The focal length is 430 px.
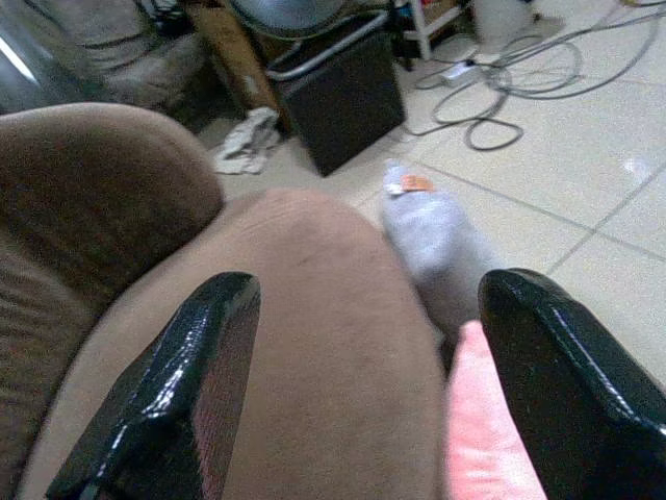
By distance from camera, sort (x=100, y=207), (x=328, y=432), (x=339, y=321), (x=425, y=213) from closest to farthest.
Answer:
(x=328, y=432), (x=339, y=321), (x=425, y=213), (x=100, y=207)

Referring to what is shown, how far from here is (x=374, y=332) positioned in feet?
1.493

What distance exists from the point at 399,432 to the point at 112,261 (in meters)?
0.548

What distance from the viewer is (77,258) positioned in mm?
669

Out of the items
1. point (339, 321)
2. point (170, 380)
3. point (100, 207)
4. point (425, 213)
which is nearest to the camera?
point (170, 380)

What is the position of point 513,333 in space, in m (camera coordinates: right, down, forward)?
(0.036, 0.016, 0.085)

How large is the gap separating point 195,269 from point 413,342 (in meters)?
0.365

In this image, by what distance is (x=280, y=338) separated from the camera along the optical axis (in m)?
0.470

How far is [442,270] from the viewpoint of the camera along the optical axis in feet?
1.738

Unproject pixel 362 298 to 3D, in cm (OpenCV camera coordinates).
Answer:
(3.2, 5.4, 49.0)

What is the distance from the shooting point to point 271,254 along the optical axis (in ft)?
1.923

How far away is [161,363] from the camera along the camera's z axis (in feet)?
0.208

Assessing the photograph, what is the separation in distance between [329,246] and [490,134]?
88.0 cm

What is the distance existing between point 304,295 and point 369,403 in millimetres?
156

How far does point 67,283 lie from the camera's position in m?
0.662

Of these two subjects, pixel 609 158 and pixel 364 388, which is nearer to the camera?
pixel 364 388

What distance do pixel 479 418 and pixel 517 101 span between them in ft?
3.852

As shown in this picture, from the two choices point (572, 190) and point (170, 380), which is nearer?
point (170, 380)

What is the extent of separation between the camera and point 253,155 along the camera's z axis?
1.654 m

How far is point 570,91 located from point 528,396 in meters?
1.418

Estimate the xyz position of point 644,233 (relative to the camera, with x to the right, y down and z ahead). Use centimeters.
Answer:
(61.3, -3.5, 84.1)

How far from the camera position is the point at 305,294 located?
0.507 m

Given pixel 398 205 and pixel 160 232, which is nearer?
pixel 398 205
